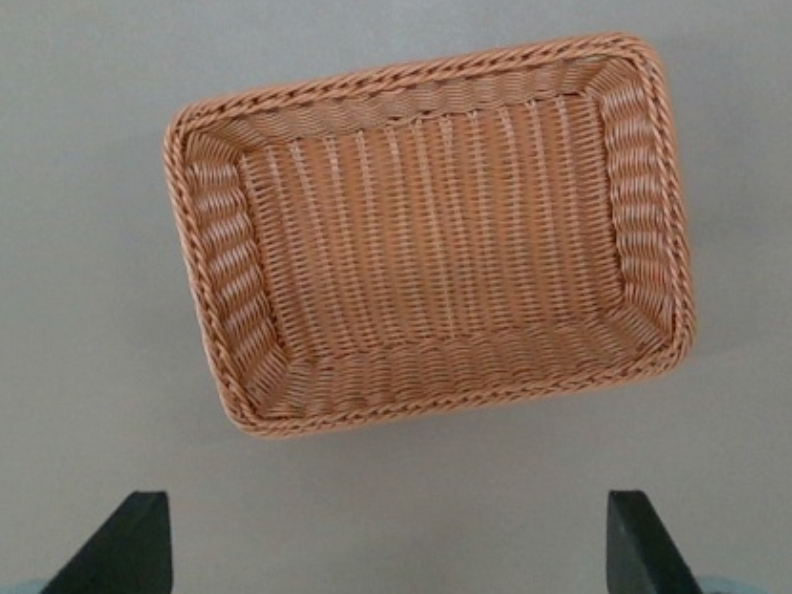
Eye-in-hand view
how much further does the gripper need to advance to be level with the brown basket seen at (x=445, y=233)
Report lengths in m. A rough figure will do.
0.40
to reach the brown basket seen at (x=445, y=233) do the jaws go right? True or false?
true
